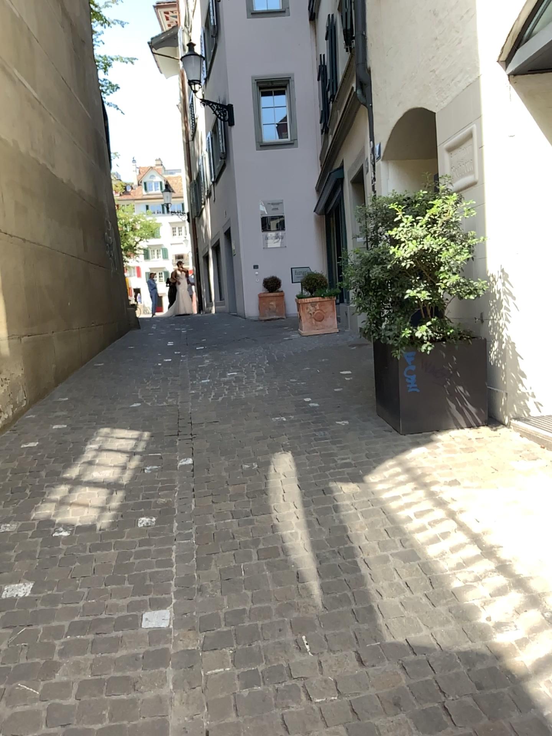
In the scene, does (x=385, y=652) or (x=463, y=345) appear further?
(x=463, y=345)

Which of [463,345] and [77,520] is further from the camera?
[463,345]

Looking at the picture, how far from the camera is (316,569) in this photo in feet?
8.48

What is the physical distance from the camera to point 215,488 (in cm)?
352

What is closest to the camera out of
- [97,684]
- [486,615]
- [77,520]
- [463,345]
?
[97,684]

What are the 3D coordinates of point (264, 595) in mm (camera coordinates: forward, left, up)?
(2441, 50, -907)

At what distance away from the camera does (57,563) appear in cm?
274

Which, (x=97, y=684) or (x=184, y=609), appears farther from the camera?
(x=184, y=609)

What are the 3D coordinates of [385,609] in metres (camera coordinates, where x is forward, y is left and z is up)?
(2.27, -0.40, -0.90)

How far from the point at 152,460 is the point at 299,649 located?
7.05ft

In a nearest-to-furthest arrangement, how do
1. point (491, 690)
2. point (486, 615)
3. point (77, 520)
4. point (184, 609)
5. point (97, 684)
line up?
point (491, 690), point (97, 684), point (486, 615), point (184, 609), point (77, 520)

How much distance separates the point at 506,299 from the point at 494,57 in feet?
5.09

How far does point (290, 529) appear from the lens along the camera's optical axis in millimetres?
2953

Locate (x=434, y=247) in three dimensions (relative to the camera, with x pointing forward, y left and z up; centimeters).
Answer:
(375, -95, 72)

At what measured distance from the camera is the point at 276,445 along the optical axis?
13.7 feet

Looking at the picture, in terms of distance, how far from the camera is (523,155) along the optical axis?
394 cm

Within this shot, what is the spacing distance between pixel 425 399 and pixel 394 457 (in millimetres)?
562

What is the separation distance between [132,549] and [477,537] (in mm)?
1551

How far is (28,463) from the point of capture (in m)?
4.03

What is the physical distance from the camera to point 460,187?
179 inches

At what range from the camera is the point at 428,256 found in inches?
152

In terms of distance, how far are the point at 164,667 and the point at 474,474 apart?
1.96 meters

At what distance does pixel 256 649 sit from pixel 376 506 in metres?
1.14
